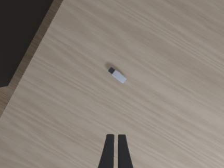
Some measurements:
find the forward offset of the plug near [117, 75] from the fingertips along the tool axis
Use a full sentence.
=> Ignoring sideways offset, the plug near [117, 75] is ahead of the fingertips along the tool axis by 0.301 meters.
